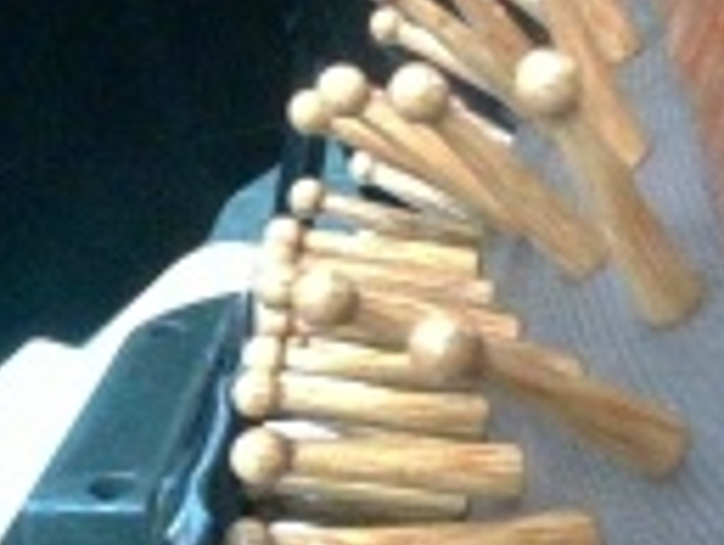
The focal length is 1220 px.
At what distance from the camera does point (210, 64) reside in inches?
55.19

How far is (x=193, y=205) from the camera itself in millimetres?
1412

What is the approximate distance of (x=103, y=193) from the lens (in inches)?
51.69

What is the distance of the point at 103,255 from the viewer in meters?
1.32

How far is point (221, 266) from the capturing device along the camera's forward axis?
1.808 feet

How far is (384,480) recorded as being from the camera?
88 mm

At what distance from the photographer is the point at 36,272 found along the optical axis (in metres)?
1.26

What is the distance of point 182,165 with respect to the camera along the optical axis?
1389mm
